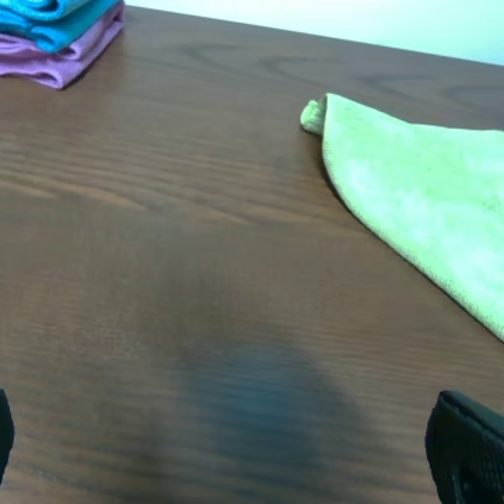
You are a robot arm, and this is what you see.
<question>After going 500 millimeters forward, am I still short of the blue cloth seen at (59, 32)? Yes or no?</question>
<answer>No</answer>
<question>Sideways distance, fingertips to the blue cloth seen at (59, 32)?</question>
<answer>130 millimeters left</answer>
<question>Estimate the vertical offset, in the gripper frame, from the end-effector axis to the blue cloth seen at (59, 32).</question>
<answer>72 millimeters up</answer>
